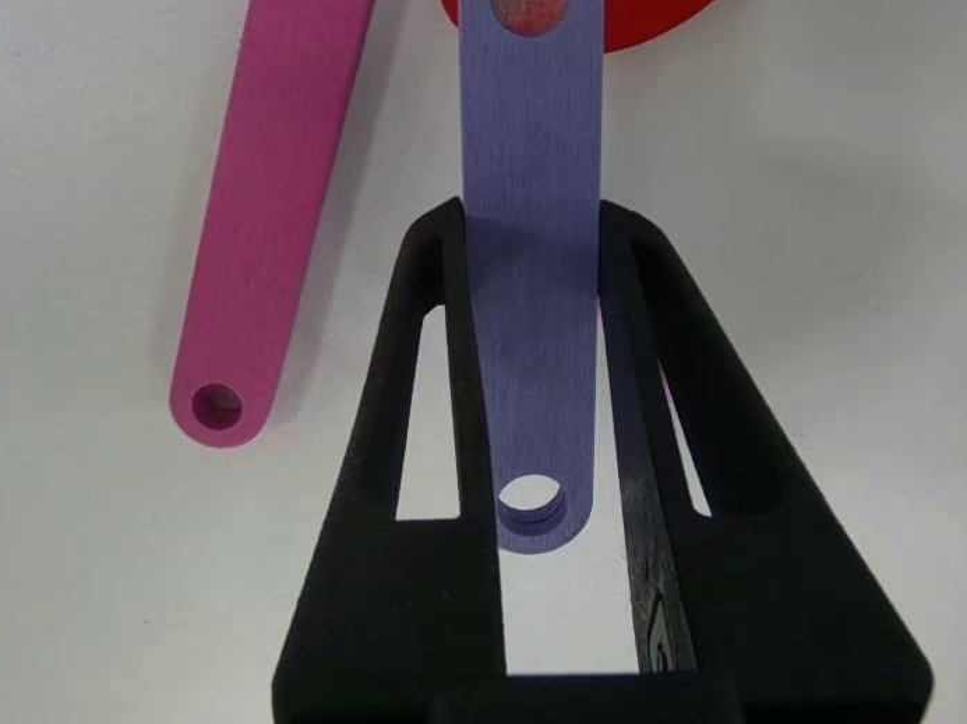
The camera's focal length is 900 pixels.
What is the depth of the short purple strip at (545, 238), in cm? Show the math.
Physical size ~ 1.7 cm
Edges: (466, 238), (597, 238)
Size in the image = 597 - 466 = 131 px
Distance from the camera = focal length * physical size / size in the image = 900 * 1.7 / 131 = 11.7 cm
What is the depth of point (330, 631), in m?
0.07
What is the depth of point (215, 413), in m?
0.17
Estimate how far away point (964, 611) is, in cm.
18.0
